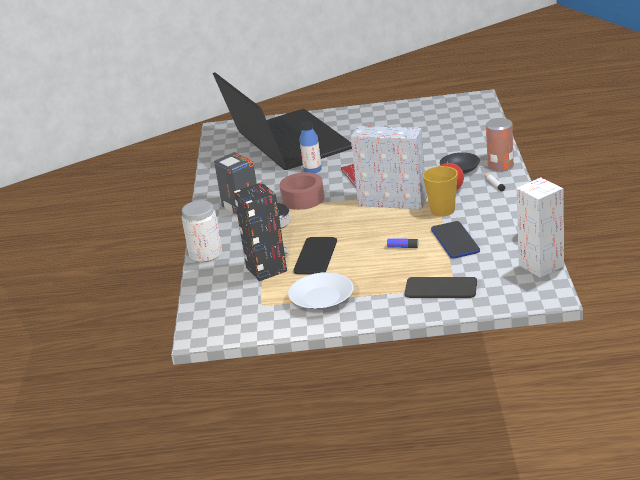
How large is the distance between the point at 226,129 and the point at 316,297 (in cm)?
97.9

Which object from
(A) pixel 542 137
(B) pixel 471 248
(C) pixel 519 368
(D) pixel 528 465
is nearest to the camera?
(B) pixel 471 248

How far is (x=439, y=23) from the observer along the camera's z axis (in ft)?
19.778

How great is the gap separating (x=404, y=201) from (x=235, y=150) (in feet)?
2.028

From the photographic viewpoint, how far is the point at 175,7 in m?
5.261

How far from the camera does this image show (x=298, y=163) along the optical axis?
3.161m

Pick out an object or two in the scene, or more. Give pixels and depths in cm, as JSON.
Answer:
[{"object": "box", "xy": [260, 231], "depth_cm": 262.9}]

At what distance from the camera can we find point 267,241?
264.9cm

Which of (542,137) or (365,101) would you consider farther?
(365,101)

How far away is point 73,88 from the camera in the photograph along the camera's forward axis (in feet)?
16.947

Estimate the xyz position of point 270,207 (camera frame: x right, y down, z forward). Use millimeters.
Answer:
(-109, -71, 2616)

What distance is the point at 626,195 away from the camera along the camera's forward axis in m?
4.497

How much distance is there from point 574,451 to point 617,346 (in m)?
0.516

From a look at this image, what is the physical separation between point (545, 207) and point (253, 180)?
788mm

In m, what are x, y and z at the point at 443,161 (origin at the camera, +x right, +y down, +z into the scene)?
(0.317, -0.201, 3.055)

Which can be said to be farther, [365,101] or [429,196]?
[365,101]

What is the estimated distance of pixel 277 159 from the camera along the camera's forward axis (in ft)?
10.358

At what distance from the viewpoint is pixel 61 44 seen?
199.24 inches
